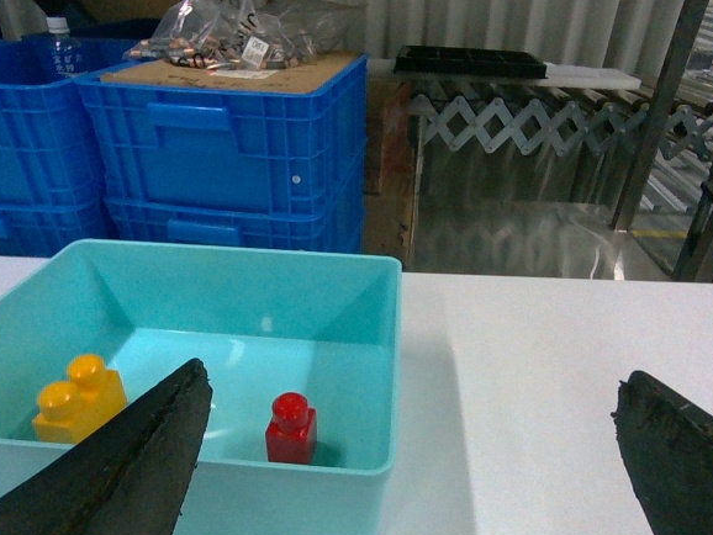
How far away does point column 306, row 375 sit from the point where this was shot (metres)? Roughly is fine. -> 0.46 m.
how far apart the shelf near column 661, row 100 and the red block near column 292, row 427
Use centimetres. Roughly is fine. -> 124 cm.
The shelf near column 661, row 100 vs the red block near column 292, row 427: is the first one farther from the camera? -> Yes.
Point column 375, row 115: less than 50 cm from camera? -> No.
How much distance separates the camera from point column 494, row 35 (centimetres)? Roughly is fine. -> 191 cm.
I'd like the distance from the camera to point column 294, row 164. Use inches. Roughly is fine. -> 25 in.
